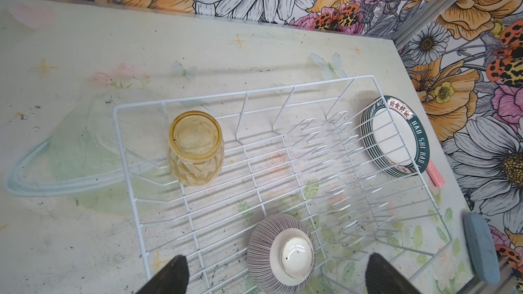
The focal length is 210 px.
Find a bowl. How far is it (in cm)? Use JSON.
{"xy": [280, 246], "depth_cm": 28.3}
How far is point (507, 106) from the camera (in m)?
0.553
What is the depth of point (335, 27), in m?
0.637
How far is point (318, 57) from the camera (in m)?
0.552
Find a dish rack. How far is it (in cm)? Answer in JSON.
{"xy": [299, 167], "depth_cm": 42.5}
